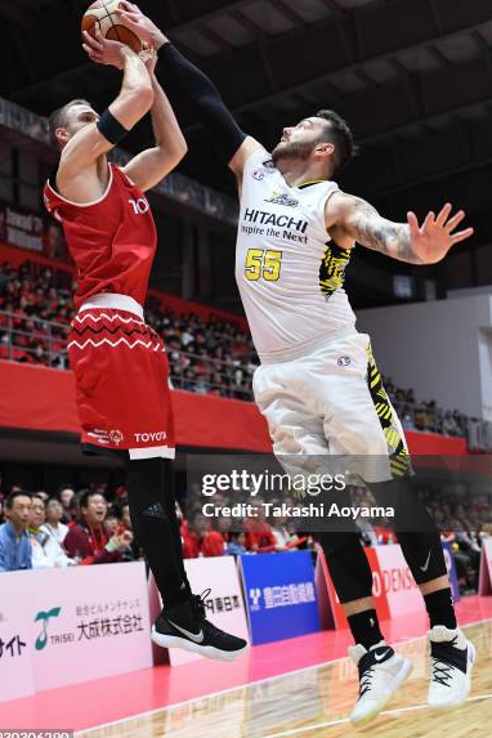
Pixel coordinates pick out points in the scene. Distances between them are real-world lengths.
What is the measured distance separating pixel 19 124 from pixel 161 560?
53.2ft

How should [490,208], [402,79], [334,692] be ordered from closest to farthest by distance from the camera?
[334,692] → [402,79] → [490,208]

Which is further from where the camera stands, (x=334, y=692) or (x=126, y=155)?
(x=126, y=155)

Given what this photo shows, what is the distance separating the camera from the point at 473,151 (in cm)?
2801

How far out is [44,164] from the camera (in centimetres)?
2372

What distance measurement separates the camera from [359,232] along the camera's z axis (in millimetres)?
4078

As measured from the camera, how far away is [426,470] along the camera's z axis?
19.2ft

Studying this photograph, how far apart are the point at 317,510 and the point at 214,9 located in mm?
15816

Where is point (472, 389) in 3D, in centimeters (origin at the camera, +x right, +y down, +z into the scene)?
(737, 67, 3265)

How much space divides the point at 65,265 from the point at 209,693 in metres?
15.8

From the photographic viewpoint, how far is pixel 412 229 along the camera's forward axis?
3.71 meters

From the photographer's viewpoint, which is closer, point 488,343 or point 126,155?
point 126,155

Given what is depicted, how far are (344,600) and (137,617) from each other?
5.49 m

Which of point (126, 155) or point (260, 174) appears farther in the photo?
point (126, 155)

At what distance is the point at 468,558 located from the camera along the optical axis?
18129 millimetres

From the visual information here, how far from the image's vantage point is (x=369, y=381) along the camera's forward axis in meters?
4.30

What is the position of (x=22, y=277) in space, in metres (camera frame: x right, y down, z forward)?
(-4.44, -1.82, 19.92)

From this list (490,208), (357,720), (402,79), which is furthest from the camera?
(490,208)

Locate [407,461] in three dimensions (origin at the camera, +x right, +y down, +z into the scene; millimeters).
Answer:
(687, 394, 4264)

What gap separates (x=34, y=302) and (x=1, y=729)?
540 inches

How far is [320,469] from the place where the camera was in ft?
13.8

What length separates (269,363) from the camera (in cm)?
437

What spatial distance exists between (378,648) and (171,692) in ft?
14.8
